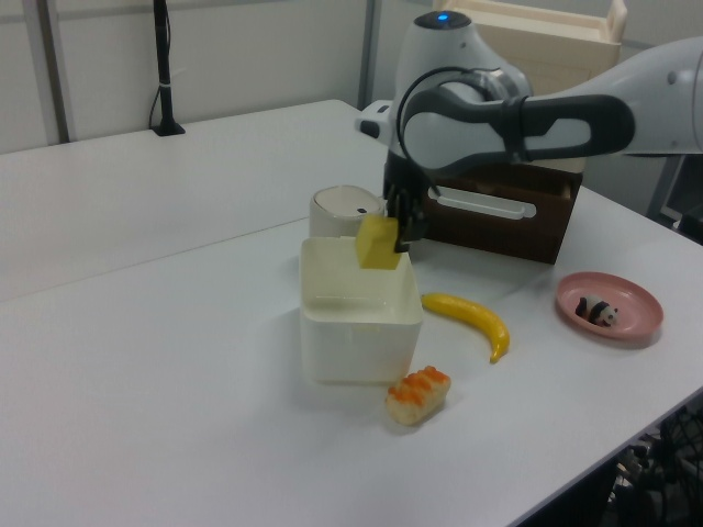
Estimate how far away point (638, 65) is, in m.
0.636
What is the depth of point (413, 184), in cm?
93.1
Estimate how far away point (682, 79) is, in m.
0.607
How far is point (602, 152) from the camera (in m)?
0.654
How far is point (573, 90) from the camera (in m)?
0.657
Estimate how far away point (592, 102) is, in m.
0.634
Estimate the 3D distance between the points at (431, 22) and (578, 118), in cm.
24.3
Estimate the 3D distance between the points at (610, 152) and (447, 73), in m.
0.238
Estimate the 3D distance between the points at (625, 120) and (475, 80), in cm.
19.3
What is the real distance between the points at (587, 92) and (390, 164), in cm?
33.9
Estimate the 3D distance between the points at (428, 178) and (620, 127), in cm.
33.4
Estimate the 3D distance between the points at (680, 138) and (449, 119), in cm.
22.6
